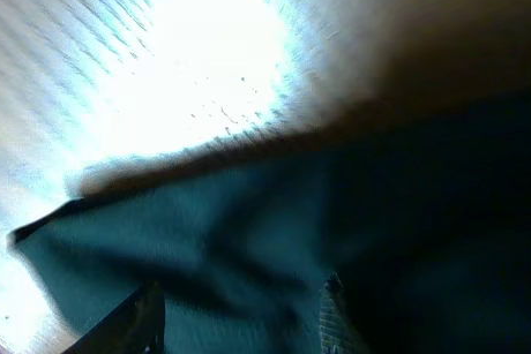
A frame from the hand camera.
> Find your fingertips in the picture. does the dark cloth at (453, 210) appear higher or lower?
Higher
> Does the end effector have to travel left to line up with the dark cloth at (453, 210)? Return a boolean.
False
